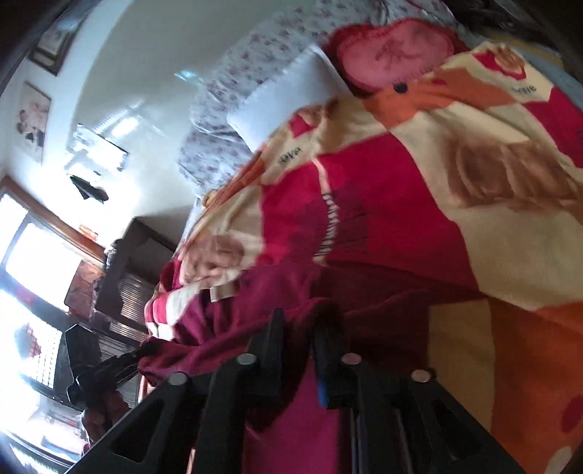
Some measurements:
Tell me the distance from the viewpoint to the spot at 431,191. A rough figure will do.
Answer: Maybe 198 mm.
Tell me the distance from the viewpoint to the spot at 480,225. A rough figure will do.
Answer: Maybe 128 mm.
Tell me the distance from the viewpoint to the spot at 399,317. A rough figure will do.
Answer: Maybe 125 mm.
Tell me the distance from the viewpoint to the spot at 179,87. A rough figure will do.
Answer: Maybe 777 mm.
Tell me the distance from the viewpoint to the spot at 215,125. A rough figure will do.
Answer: Maybe 725 mm.
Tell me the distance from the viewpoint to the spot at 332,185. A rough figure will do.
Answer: Maybe 302 mm.
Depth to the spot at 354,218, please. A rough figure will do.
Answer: Roughly 266 mm.
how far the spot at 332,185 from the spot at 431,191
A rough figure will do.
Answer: It's about 142 mm.
